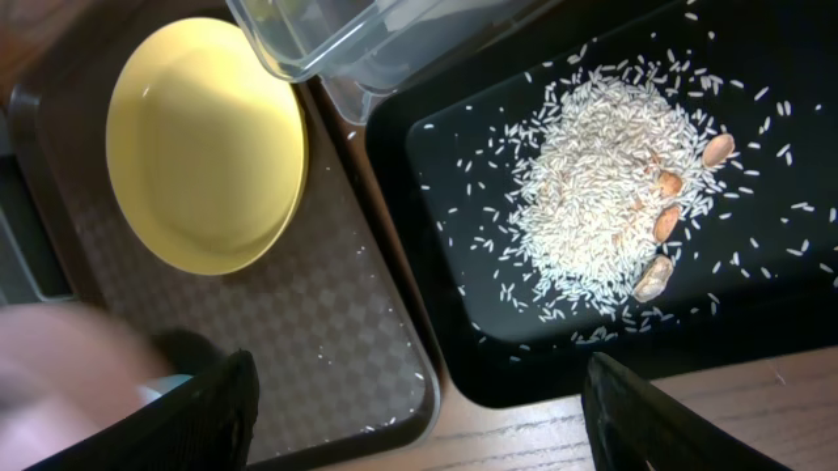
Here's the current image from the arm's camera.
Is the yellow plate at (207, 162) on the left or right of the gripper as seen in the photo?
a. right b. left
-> b. left
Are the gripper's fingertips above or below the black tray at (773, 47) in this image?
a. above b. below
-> b. below
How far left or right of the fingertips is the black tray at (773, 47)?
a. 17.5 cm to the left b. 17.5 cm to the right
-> b. 17.5 cm to the right
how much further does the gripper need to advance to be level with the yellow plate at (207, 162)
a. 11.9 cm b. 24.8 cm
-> b. 24.8 cm
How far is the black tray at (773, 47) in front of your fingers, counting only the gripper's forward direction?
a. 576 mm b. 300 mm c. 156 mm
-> c. 156 mm
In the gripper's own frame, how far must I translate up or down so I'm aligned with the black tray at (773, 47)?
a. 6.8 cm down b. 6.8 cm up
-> b. 6.8 cm up
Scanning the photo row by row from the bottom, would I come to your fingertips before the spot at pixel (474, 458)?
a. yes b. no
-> b. no
